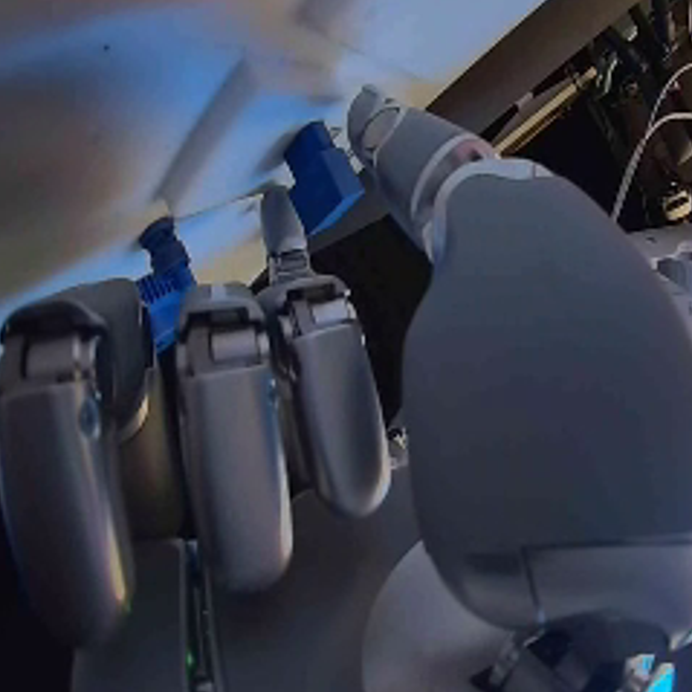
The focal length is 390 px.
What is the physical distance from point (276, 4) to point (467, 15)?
91mm

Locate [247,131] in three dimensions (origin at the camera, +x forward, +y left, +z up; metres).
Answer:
(0.112, 0.032, 0.052)

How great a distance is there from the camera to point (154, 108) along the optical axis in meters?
0.08

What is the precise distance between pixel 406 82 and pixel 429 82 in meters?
0.02

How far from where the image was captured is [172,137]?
0.09 meters

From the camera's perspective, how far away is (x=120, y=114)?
2.83 inches

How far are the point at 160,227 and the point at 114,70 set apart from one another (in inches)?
2.85

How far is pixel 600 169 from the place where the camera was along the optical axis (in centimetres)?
182.4

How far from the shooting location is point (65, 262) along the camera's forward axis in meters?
0.10

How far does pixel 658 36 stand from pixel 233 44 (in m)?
0.74

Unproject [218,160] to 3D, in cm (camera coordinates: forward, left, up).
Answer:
(11.6, 4.2, 4.6)

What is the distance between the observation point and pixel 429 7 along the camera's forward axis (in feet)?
0.34

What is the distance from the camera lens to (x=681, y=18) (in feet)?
2.43

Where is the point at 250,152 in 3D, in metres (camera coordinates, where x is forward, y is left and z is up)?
(0.124, 0.034, 0.051)

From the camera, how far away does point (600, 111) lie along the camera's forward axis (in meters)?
1.65

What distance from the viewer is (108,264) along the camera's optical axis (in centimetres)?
12.7
